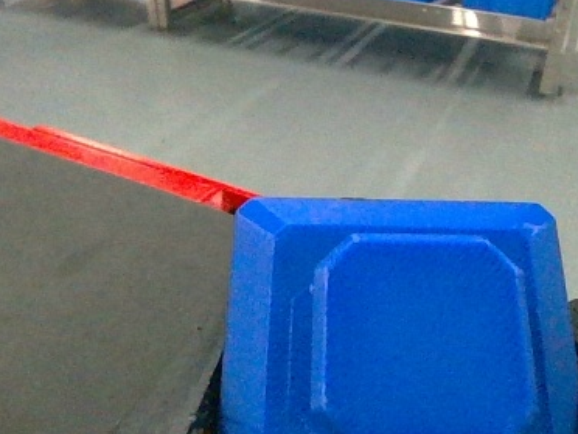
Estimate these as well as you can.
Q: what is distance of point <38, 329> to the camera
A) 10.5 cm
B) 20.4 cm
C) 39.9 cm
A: C
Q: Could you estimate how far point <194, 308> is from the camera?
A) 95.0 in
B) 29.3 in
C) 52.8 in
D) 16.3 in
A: D
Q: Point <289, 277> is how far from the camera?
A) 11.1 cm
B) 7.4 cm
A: B
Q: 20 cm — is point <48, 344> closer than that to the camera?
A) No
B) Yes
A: A
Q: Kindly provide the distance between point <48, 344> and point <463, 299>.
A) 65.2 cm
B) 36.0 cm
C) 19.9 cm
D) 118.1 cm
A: B
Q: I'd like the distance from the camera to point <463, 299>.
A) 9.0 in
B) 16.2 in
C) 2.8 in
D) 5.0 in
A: C
